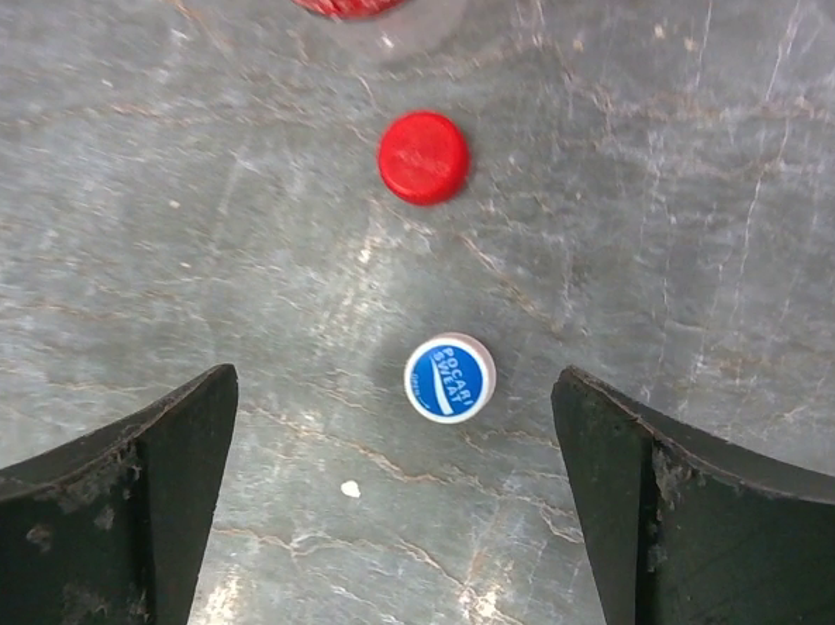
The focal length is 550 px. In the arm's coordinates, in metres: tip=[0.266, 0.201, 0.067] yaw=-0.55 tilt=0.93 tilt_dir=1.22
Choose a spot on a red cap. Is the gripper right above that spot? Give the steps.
Red cap: pixel (424, 154)
Spot straight below the gripper: (424, 368)
Gap right in the picture ≈ 0.000 m
Gap up in the picture ≈ 0.073 m
Picture right, in the arm's axes = (cos(yaw), sin(yaw)) = (cos(-0.55), sin(-0.55)) = (0.853, -0.523)
Picture up, in the arm's axes = (-sin(yaw), cos(yaw)) = (0.523, 0.853)
Move = gap right * picture right + gap up * picture up = 0.000 * (0.853, -0.523) + 0.073 * (0.523, 0.853) = (0.038, 0.062) m
Goal = tip + move = (0.266, 0.201) + (0.038, 0.062) = (0.304, 0.263) m
Length of the move = sqrt(0.038^2 + 0.062^2) = 0.073 m
Lined up (within 0.02 m)? 0.073 >= 0.02, so no
